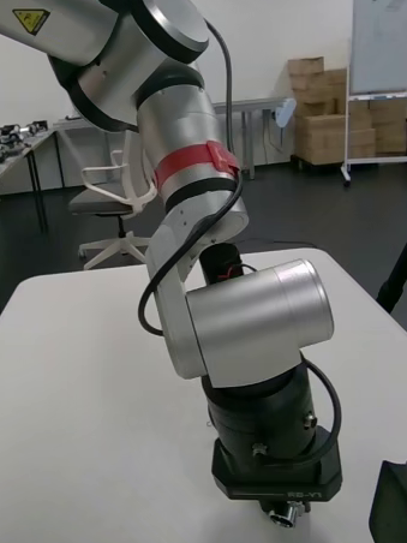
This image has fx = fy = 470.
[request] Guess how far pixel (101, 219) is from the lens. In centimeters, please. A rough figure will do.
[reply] It's roughly 392 cm from the lens.
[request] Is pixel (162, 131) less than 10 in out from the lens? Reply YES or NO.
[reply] NO
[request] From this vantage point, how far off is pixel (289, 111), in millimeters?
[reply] 4757 mm or so.
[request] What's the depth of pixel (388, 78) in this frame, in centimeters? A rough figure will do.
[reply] The camera is 408 cm from pixel (388, 78).
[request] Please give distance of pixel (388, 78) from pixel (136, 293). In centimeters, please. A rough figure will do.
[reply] About 394 cm, straight-line.
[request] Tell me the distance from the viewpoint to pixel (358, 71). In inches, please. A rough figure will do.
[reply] The camera is 160 in from pixel (358, 71).
